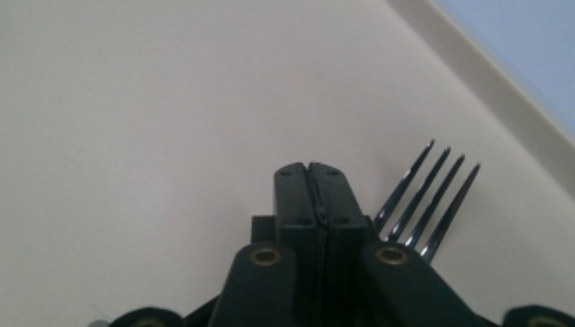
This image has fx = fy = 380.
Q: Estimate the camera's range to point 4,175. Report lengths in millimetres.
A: approximately 157 mm
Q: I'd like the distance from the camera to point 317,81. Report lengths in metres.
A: approximately 0.169 m
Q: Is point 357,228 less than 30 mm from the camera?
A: no
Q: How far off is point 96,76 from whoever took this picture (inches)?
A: approximately 6.9 in
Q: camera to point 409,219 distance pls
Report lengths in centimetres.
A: approximately 14.3 cm
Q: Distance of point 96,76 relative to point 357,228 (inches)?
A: approximately 6.1 in
